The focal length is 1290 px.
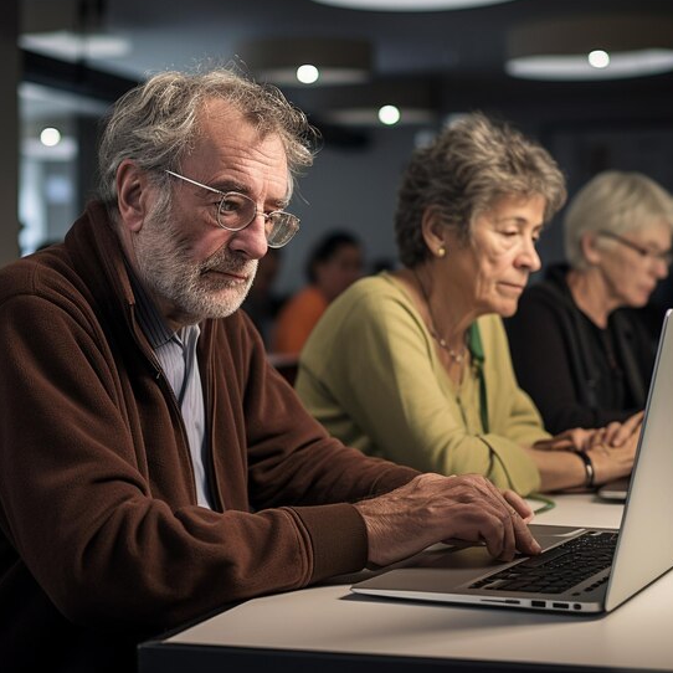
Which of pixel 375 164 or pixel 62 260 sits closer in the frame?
pixel 62 260

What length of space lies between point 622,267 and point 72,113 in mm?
10110

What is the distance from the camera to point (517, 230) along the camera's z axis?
8.85 feet

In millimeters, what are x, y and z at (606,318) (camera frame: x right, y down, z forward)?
(760, -51, 3632)

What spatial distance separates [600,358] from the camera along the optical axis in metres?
3.49

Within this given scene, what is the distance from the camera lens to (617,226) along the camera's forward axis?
12.0 ft

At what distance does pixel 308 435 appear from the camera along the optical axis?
2108 millimetres

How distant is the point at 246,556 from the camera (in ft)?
4.92

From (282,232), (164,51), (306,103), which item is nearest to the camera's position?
(282,232)

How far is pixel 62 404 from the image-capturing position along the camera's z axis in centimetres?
151

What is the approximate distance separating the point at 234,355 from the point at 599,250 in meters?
1.84

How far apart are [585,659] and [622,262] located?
2494mm

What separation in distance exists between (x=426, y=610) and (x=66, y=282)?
24.0 inches

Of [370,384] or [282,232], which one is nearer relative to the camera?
[282,232]

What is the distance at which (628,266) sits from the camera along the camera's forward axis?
11.9 feet

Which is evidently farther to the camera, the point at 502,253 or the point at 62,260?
the point at 502,253

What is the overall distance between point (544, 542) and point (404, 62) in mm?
9719

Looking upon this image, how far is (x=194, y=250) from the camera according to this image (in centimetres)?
179

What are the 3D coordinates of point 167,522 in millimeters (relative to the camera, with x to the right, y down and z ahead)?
(-192, 210, 1470)

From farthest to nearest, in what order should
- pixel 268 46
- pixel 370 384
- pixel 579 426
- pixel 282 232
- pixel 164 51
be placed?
pixel 164 51 → pixel 268 46 → pixel 579 426 → pixel 370 384 → pixel 282 232

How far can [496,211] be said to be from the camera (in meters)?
2.67

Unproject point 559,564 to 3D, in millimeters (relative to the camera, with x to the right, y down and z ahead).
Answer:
(284, 290, 1650)

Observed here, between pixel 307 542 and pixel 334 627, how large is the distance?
7.4 inches
